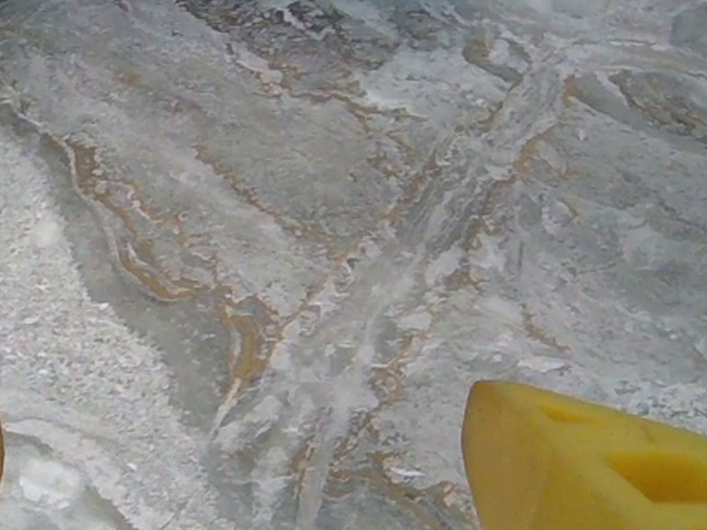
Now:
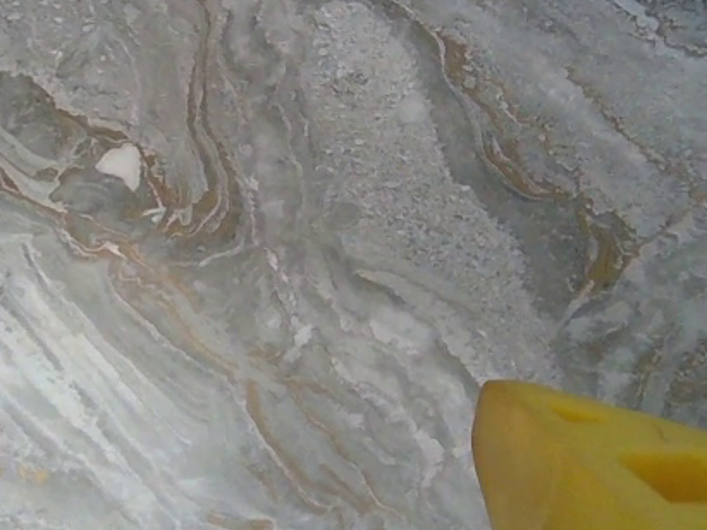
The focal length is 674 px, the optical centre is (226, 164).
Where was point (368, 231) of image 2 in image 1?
[12, 378]
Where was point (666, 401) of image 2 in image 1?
[323, 499]
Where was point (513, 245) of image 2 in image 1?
[155, 358]
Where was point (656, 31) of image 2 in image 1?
[280, 84]
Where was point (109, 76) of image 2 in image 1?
out of view
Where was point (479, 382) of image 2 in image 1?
[132, 524]
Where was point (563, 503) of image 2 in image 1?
on the gripper
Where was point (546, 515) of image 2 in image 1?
on the gripper
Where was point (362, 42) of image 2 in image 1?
out of view
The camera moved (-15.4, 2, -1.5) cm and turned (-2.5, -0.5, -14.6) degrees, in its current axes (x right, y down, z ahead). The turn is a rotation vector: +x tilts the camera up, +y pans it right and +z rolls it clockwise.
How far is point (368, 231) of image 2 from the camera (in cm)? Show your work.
Same point in image 1: (12, 378)
Lens distortion: small
With the camera's turn undone = (12, 378) rotated by (2.5, 0.5, 14.6) degrees = (-22, 287)
Shift in x = -22 - 368 = -390 px
Pixels from centre = -22 - 226 = -248 px
Depth = (focal length * move right - pixels from centre * move ahead) / shift = (674 * (-15.4) - (-248) * (-1.5)) / (-390) = (-10379.6 - 372) / (-390) = -10751.6 / (-390) = 27.6 cm
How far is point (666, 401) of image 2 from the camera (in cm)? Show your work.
Same point in image 1: (323, 499)
Lens distortion: small
With the camera's turn undone = (323, 499) rotated by (2.5, 0.5, 14.6) degrees = (245, 478)
Shift in x = 245 - 666 = -421 px
Pixels from centre = 245 - 226 = 19 px
Depth = (focal length * move right - pixels from centre * move ahead) / shift = (674 * (-15.4) - 19 * (-1.5)) / (-421) = (-10379.6 - (-28.5)) / (-421) = -10351.1 / (-421) = 24.6 cm
